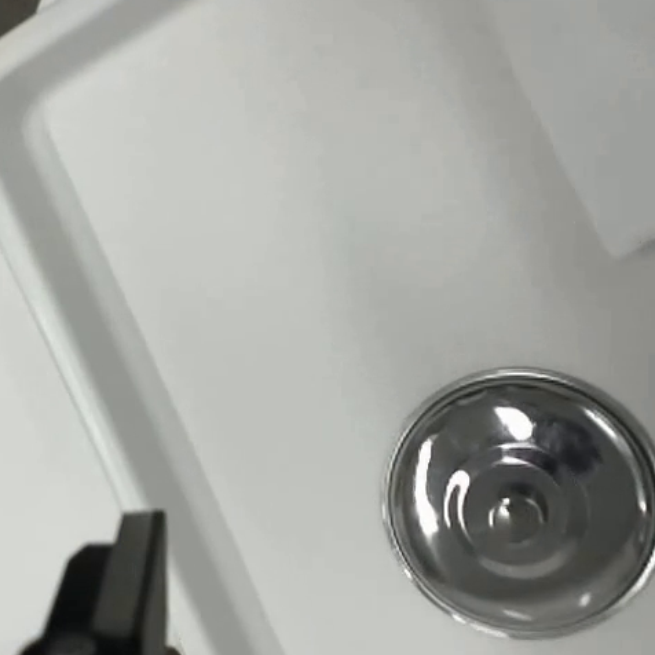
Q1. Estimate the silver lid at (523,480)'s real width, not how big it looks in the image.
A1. I'd estimate 3.7 inches.

